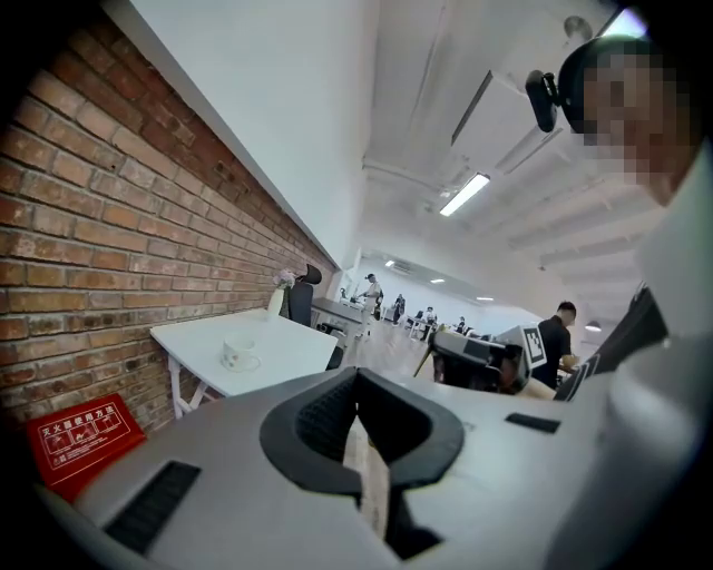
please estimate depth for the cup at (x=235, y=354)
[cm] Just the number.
41.1
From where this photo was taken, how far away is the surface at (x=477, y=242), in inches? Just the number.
139.1
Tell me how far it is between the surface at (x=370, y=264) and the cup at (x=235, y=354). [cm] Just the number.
473.6
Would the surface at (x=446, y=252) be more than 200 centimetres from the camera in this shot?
yes
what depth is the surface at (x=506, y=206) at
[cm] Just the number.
227.2
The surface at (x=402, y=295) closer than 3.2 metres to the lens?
no
